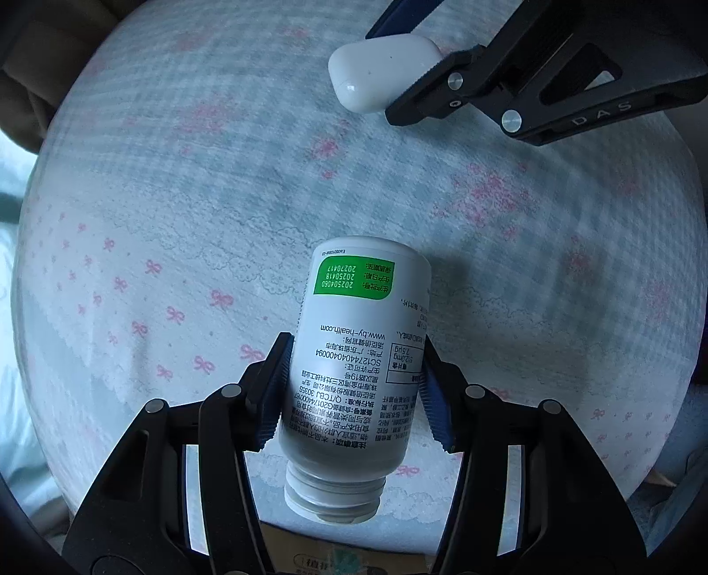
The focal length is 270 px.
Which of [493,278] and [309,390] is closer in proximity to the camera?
[309,390]

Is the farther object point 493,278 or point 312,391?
point 493,278

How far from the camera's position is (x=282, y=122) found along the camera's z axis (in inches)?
5.96

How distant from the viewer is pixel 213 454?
0.159 feet

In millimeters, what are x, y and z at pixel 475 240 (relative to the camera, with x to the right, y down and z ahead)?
(71, -18, 149)

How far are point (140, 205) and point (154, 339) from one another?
0.337ft

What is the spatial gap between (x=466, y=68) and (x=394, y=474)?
224mm

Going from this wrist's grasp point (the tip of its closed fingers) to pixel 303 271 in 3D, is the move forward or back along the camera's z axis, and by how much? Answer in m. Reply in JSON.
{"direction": "forward", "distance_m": 0.023}

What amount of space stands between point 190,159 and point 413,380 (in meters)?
0.191

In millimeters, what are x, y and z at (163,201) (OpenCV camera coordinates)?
(-137, -50, 157)

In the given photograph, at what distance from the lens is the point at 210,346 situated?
0.510 feet

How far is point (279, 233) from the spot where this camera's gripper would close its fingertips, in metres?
0.075

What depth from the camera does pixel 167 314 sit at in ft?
0.513

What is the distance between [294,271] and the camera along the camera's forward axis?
0.505ft

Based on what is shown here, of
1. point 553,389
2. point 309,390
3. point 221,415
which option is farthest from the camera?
point 553,389

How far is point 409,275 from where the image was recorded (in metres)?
0.095

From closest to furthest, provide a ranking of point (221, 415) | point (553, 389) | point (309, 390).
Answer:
1. point (221, 415)
2. point (309, 390)
3. point (553, 389)

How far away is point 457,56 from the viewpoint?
6.5cm

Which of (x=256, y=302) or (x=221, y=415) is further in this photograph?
(x=256, y=302)

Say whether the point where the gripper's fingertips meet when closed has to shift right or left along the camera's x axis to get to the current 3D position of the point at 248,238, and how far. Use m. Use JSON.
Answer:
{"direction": "left", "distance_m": 0.063}

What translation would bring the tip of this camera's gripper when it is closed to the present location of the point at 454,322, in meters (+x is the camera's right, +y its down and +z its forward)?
(0.058, -0.005, 0.018)

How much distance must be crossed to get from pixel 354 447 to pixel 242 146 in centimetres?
17.4

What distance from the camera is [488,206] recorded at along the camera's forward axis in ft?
0.486

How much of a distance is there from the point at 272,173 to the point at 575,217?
20.6 cm

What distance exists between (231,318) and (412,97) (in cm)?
15.3

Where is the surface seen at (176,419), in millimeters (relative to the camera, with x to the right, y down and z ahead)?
(-56, 47, 63)

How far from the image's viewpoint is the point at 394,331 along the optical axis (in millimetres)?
88
